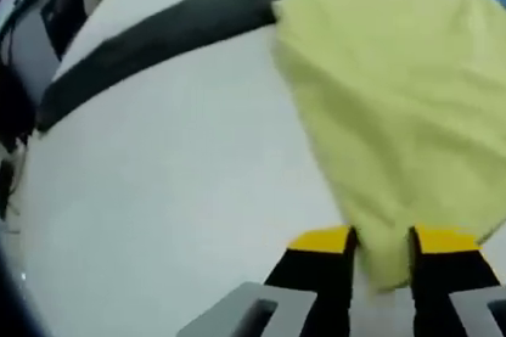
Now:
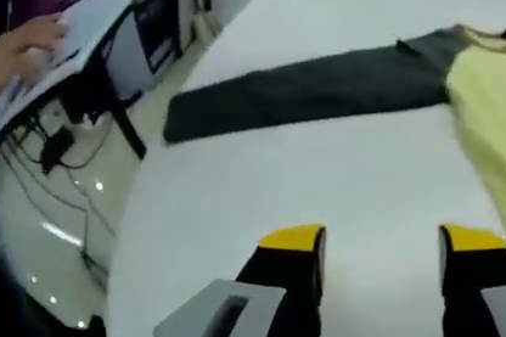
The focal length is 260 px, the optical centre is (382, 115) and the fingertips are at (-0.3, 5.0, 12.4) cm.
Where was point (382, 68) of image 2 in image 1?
[207, 3]
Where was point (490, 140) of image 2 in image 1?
[309, 52]
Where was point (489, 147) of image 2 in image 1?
[306, 63]
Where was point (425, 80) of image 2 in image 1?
[253, 6]
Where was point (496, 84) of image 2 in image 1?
[341, 0]
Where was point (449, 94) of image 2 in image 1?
[274, 14]
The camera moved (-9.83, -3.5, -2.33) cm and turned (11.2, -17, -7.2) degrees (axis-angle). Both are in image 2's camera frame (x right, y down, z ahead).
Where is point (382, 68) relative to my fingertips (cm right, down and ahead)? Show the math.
Same point in image 1: (207, 3)
Lens distortion: too large to triangulate
Estimated depth ≈ 32.1 cm
Right of the camera = (x - centre x) · depth / focal length = (382 - 382) · 32.1 / 260 = 0.0 cm
Down from the camera = (y - centre y) · depth / focal length = (68 - 115) · 32.1 / 260 = -5.8 cm
From the fingertips = (right, down, depth) - fingertips = (0.0, -5.8, 32.1) - (-0.3, 5.0, 12.4) = (0.3, -10.8, 19.7) cm
Is that point where the fingertips would close? no
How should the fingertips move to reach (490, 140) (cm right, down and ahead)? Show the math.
Same point in image 1: (309, 52)
Lens distortion: too large to triangulate
Estimated depth ≈ 23.5 cm
Right of the camera ≈ 10.5 cm
Down from the camera ≈ 2.5 cm
From the fingertips = (right, down, depth) - fingertips = (10.5, 2.5, 23.5) - (-0.3, 5.0, 12.4) = (10.8, -2.5, 11.1) cm
Is that point where the fingertips would close? no
